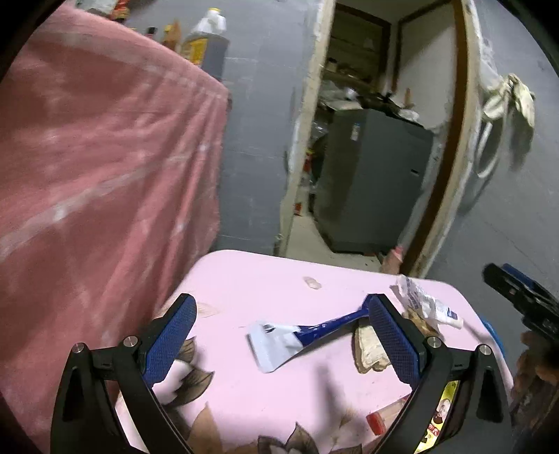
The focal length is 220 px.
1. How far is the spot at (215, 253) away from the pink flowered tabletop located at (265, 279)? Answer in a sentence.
The vector from the spot at (215, 253) to the pink flowered tabletop located at (265, 279) has a length of 7.9 centimeters.
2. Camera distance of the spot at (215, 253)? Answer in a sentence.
From the viewpoint of this photo, the spot at (215, 253) is 27.9 centimeters away.
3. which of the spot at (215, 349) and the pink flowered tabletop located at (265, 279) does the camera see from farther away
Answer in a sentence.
Seen from the camera, of the spot at (215, 349) and the pink flowered tabletop located at (265, 279) the further one is the pink flowered tabletop located at (265, 279).
